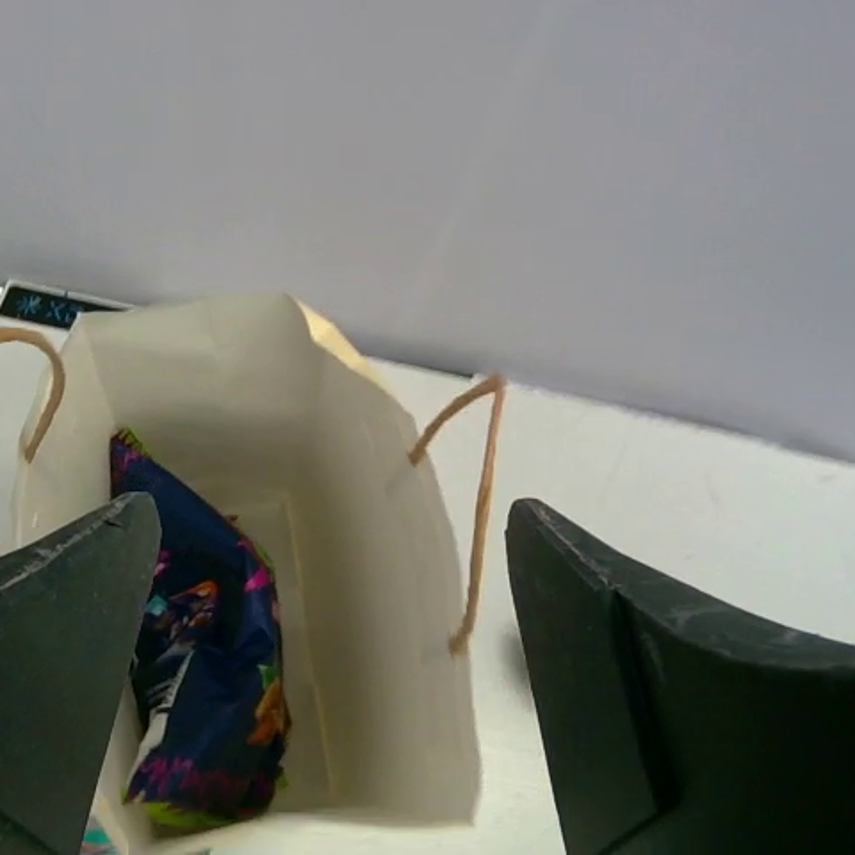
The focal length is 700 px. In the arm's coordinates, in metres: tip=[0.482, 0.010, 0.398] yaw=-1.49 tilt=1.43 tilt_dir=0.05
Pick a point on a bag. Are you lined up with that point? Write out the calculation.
Bag: pixel (367, 588)
Where the gripper would land if lowered straight down: (245, 684)
Error right in the image ≈ 0.062 m
Error up in the image ≈ 0.057 m
Image right, in the arm's axes = (cos(yaw), sin(yaw)) = (cos(-1.49), sin(-1.49)) = (0.081, -0.997)
Image up, in the arm's axes = (-sin(yaw), cos(yaw)) = (0.997, 0.081)
Move = error right · image right + error up · image up = 0.062 · (0.081, -0.997) + 0.057 · (0.997, 0.081) = (0.062, -0.057) m
New position = tip + move = (0.482, 0.010) + (0.062, -0.057) = (0.544, -0.047) m
Length of the move = √(0.062² + (-0.057)²) = 0.084 m
Lined up (within 0.02 m)? 0.084 ≥ 0.02, so no
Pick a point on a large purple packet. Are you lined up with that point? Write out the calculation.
Large purple packet: pixel (205, 679)
Where the gripper would land if lowered straight down: (245, 684)
Error right in the image ≈ -0.017 m
Error up in the image ≈ 0.000 m
Image right, in the arm's axes = (cos(yaw), sin(yaw)) = (cos(-1.49), sin(-1.49)) = (0.081, -0.997)
Image up, in the arm's axes = (-sin(yaw), cos(yaw)) = (0.997, 0.081)
Move = error right · image right + error up · image up = -0.017 · (0.081, -0.997) + 0.000 · (0.997, 0.081) = (-0.001, 0.017) m
New position = tip + move = (0.482, 0.010) + (-0.001, 0.017) = (0.481, 0.027) m
Length of the move = √((-0.001)² + 0.017²) = 0.017 m
Lined up (within 0.02 m)? 0.017 < 0.02, so yes
